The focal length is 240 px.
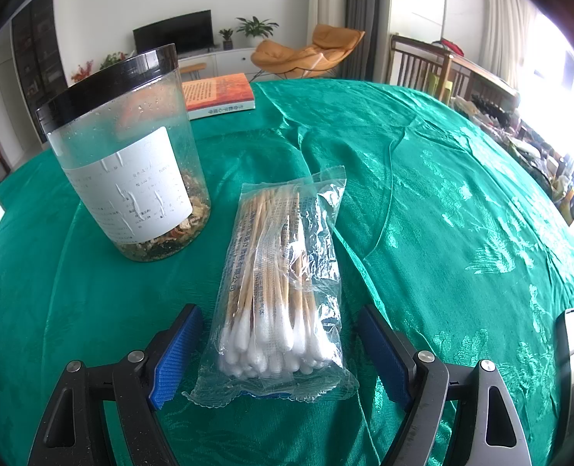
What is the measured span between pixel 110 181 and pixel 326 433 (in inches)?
6.48

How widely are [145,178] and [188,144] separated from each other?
37mm

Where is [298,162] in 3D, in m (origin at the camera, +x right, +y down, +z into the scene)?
(0.011, -0.066, 0.220)

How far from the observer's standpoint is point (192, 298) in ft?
0.437

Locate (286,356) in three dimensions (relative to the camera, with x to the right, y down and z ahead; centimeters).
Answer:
(0.0, 4.6, 8.1)

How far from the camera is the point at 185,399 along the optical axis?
0.093 m

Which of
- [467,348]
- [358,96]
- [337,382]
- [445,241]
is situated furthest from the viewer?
[358,96]

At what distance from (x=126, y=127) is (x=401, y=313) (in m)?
0.178

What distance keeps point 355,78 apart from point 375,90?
2262 millimetres

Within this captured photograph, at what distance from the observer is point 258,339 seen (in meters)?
0.083

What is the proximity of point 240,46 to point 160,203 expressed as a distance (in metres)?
2.938

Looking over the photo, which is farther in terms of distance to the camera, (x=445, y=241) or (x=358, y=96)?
(x=358, y=96)

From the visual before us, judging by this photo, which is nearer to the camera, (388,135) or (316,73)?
(388,135)

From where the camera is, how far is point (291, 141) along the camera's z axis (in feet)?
0.816

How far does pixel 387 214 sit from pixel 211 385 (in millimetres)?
169

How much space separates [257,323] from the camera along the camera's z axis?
8.6 centimetres

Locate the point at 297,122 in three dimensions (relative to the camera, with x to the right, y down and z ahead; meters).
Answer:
(0.015, -0.143, 0.286)

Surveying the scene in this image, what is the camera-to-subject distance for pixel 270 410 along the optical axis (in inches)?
3.66

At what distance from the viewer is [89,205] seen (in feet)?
0.342

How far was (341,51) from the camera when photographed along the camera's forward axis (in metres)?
1.581

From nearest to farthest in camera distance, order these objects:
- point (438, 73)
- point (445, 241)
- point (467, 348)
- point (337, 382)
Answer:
point (337, 382)
point (467, 348)
point (445, 241)
point (438, 73)

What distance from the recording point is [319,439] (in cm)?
8.2

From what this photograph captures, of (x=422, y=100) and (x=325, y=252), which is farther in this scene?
(x=422, y=100)
